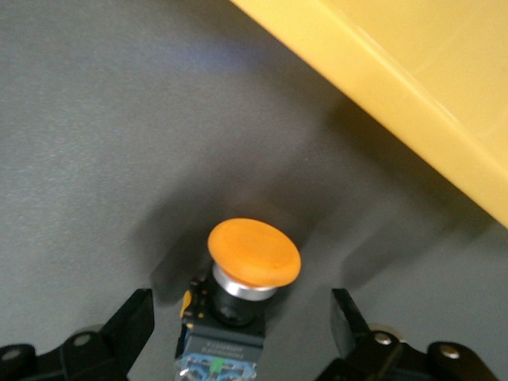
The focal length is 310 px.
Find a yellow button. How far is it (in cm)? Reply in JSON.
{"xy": [252, 252], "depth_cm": 11.8}
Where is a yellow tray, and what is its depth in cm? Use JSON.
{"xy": [422, 63], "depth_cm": 12.2}
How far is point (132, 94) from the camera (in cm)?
11.8
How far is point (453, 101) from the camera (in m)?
0.129
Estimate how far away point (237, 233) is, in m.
0.124
